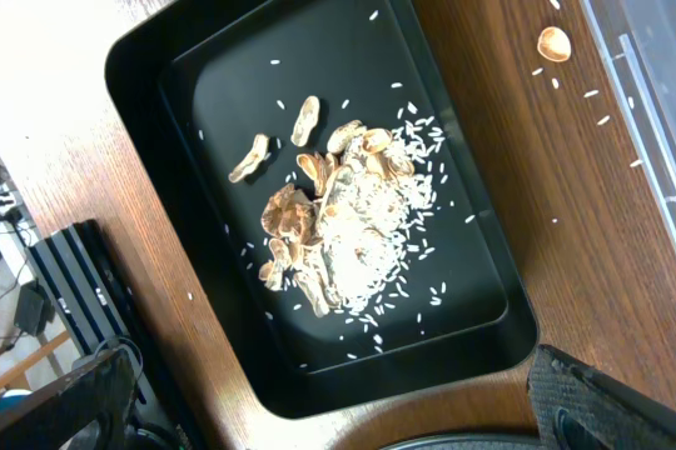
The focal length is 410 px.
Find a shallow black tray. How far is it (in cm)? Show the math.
Pixel: (193, 80)
Edge pixels: (184, 246), (462, 137)
Apparent size = √((462 − 184)² + (246 − 137)²) = 299 px
Real size ≈ 18.8 cm
Distance = focal length × real size ÷ apparent size = 410 × 18.8 ÷ 299 = 25.8 cm
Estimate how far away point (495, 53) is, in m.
0.234
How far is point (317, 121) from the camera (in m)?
0.265
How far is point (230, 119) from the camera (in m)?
0.279
